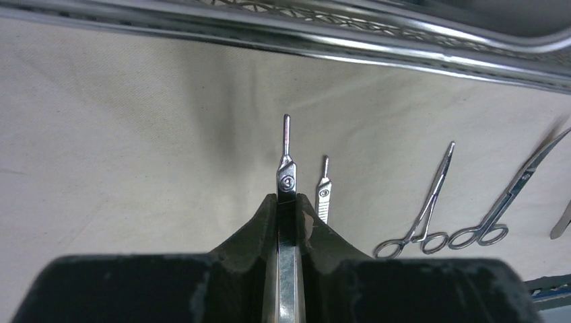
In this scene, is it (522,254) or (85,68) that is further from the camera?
(522,254)

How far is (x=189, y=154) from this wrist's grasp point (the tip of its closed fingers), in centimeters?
5.5

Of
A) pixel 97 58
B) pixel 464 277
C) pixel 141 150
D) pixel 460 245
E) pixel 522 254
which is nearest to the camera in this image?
pixel 464 277

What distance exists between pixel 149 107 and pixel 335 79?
87mm

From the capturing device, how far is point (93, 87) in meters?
0.122

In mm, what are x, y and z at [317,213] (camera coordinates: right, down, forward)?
(19, 35, 198)

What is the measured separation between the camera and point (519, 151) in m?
0.191

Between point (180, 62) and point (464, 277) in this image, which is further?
point (180, 62)

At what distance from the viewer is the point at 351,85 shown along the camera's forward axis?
14.1cm

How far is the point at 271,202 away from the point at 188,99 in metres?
0.060

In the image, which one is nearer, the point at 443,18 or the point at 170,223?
the point at 443,18

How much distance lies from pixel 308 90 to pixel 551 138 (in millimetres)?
170

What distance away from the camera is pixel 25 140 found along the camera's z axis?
0.132 meters

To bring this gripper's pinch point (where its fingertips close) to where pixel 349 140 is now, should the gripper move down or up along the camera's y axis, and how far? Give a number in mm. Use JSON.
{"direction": "up", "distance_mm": 31}

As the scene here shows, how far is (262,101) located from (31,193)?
131mm

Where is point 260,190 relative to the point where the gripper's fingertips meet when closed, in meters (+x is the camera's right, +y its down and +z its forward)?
(-0.016, -0.002, 0.028)

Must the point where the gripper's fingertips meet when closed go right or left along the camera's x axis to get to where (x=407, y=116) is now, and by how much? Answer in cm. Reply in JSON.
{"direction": "right", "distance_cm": 6.6}

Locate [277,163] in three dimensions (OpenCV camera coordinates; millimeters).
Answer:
(-7, 0, 165)

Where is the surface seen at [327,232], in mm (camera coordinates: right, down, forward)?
(12, 22, 92)

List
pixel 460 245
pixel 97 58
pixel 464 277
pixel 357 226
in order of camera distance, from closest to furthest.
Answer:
pixel 464 277, pixel 97 58, pixel 357 226, pixel 460 245

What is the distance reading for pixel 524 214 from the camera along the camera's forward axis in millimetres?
245

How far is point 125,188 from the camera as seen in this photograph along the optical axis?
0.523ft

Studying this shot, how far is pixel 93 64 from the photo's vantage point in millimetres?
116

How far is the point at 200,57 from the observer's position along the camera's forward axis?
121 millimetres

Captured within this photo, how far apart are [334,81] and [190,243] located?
0.470ft

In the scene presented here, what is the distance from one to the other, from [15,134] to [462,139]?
9.20 inches

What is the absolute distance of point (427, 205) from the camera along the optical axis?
0.212 m
